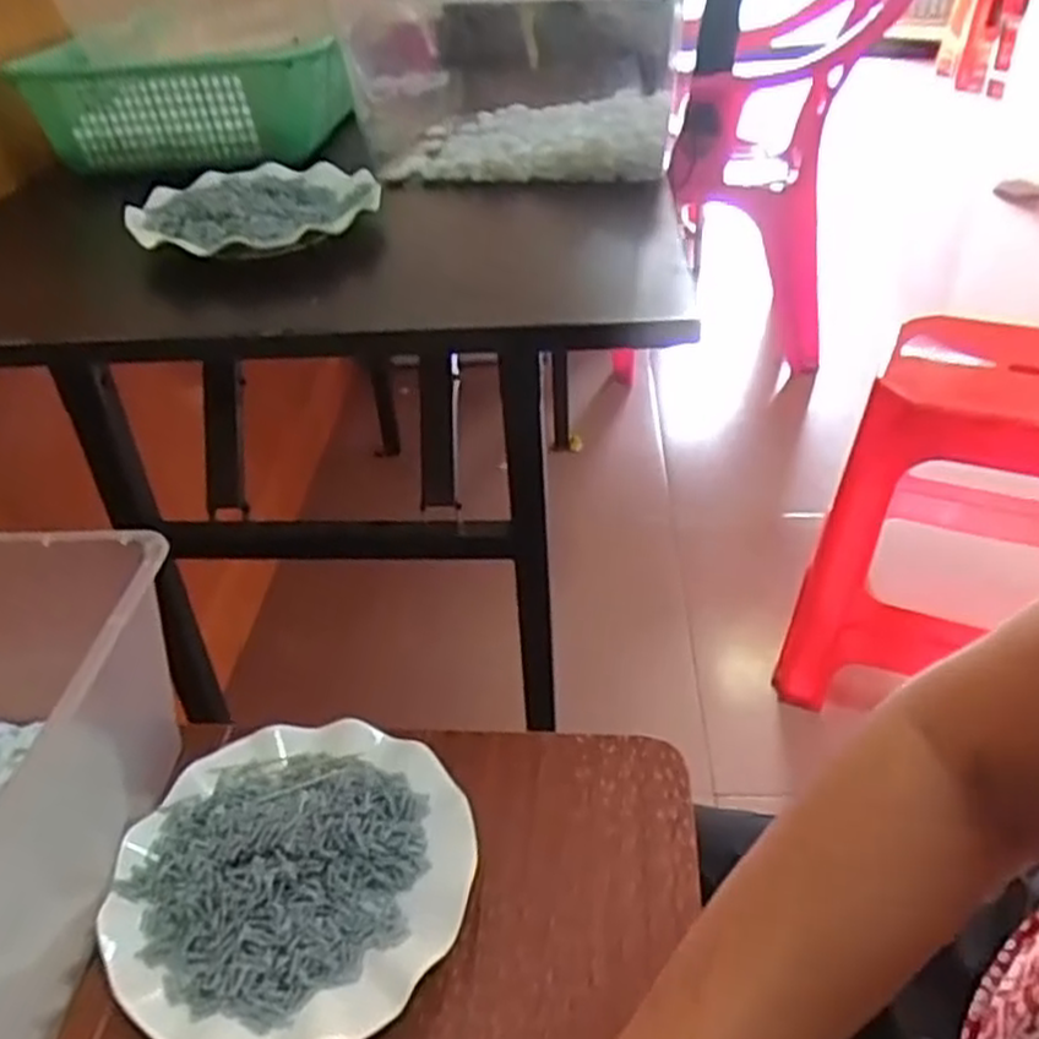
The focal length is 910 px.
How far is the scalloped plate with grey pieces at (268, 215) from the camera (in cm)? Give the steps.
Edges: (126, 229), (380, 189)
Physical span ≈ 19.7 cm
Span in pixels = √((380 - 126)² + (229 - 189)²) = 257 px
Distance from the camera = focal length · physical span / span in pixels = 910 · 19.7 / 257 = 69.8 cm
